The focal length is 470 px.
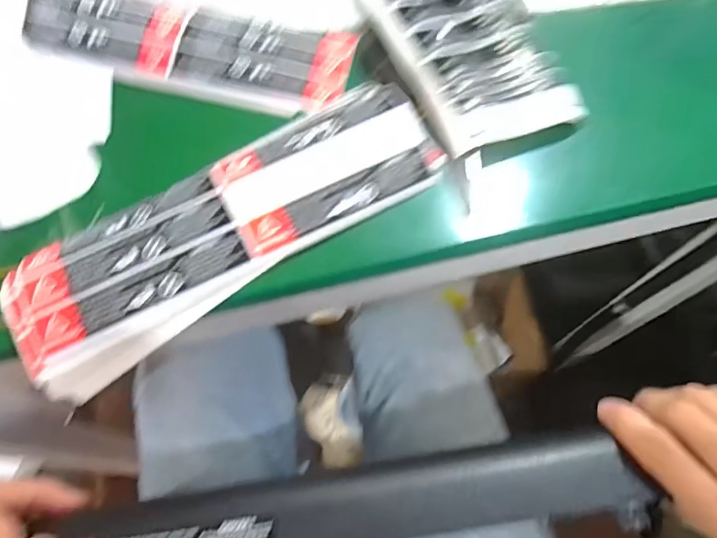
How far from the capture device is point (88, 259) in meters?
0.254

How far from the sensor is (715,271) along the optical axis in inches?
19.84

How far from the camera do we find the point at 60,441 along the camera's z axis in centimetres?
69.1

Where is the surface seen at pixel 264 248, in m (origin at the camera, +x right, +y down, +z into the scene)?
(-0.053, -0.012, 0.262)

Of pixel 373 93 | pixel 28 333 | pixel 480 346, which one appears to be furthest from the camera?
pixel 480 346

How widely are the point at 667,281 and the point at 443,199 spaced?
0.394 m

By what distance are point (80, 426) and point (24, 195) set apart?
421 millimetres

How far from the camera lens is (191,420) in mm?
401

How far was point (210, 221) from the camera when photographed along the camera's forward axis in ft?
0.866

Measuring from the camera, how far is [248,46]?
1.085ft

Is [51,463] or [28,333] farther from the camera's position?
[51,463]

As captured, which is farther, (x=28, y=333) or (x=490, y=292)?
(x=490, y=292)

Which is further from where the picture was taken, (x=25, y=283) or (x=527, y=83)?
(x=527, y=83)

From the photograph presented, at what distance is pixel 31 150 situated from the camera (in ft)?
1.670

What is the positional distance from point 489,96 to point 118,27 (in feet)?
0.876

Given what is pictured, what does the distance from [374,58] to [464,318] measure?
80.8 centimetres

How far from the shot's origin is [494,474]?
251 mm

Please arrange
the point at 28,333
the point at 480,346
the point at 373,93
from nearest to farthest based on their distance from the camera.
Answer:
the point at 28,333, the point at 373,93, the point at 480,346

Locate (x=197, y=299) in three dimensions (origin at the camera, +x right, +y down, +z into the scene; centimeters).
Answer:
(-9.0, 1.7, 25.8)

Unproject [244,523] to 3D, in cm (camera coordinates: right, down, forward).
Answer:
(-6.0, 13.2, 24.1)

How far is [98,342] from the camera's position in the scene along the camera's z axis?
244 millimetres

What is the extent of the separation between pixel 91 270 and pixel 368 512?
0.649ft

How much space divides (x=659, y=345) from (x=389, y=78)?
2.921 ft
